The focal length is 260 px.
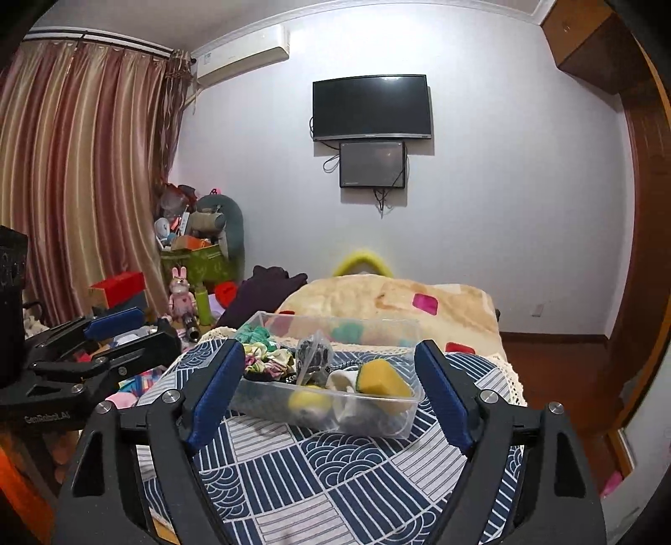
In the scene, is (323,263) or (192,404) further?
(323,263)

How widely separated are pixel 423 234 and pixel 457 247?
0.23 metres

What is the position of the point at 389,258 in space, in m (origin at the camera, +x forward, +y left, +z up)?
(1.596, -0.384, 0.127)

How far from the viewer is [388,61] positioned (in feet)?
3.91

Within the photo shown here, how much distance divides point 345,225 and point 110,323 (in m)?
1.54

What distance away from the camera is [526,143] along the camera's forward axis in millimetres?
1081

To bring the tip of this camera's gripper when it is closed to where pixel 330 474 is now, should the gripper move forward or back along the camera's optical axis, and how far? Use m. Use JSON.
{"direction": "forward", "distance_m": 0.072}

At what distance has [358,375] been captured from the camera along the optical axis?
242mm

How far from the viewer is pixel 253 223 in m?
1.82

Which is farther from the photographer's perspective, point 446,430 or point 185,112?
point 185,112

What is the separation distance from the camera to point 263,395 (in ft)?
0.85

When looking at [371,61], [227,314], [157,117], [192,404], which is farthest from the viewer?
[157,117]

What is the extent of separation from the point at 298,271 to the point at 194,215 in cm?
90.8

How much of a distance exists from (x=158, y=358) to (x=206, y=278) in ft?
5.28

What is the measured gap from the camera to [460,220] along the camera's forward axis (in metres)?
1.38

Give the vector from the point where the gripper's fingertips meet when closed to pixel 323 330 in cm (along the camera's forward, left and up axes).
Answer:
(26.6, 0.9, -4.3)

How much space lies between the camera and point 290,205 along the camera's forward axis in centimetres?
168.9

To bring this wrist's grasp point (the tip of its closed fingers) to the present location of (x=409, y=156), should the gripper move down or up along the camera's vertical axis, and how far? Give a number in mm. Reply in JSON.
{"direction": "up", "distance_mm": 761}

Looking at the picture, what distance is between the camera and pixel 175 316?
1061 millimetres

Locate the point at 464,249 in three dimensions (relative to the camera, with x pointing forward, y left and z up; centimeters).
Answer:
(142.6, -83.5, 17.7)

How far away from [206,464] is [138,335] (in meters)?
0.85

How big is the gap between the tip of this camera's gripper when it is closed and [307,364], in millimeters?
165

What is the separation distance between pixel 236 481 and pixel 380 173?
4.905 ft

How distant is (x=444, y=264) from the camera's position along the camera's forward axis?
1495mm

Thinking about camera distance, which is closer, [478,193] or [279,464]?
[279,464]

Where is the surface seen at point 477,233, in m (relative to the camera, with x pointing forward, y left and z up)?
(1.372, -0.901, 0.272)

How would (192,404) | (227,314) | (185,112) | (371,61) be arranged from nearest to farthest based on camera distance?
(192,404) → (227,314) → (371,61) → (185,112)
